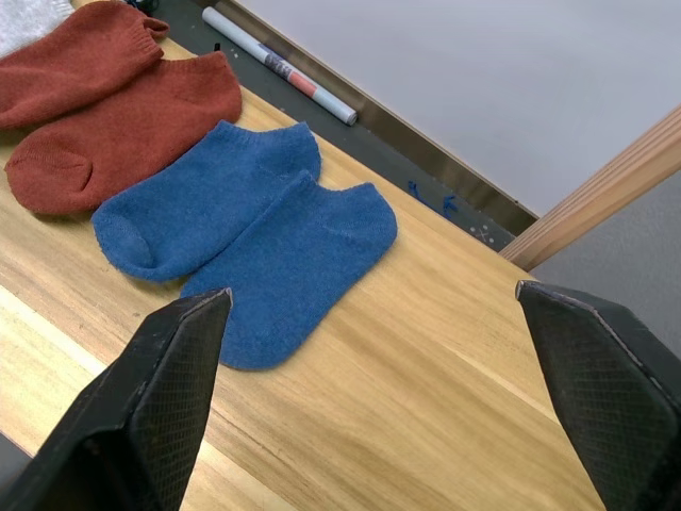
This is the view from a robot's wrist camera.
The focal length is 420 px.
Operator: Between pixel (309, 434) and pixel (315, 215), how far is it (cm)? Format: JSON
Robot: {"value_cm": 14.5}
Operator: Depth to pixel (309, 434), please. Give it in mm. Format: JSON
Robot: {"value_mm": 231}
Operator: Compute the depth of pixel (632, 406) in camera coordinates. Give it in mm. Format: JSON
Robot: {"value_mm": 64}
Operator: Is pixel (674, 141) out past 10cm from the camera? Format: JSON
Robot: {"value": true}
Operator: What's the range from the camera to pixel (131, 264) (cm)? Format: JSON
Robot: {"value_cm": 24.2}
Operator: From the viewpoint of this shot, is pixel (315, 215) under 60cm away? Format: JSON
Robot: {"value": true}
